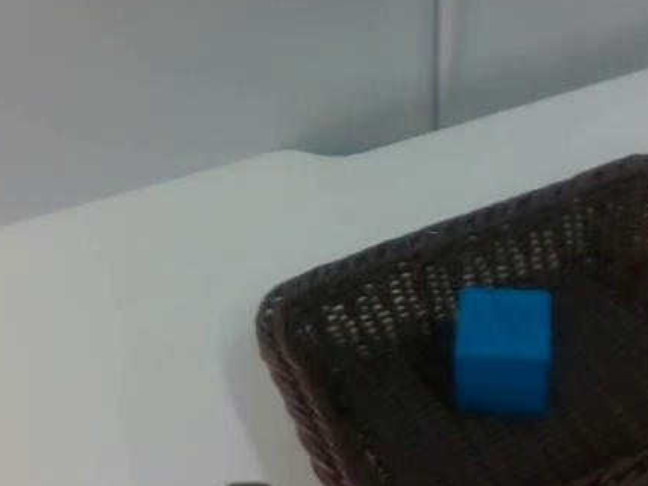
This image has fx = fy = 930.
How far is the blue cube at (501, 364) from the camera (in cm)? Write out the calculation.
True size ≈ 6.9 cm
Endpoints: (500, 412), (505, 289)
Size in the image = sqrt((505 - 500)^2 + (412 - 289)^2) = 123 px
Depth = focal length * true size / size in the image = 930 * 6.9 / 123 = 52.2 cm
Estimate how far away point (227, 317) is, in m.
0.615
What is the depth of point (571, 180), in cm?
56.9
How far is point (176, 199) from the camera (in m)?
0.695
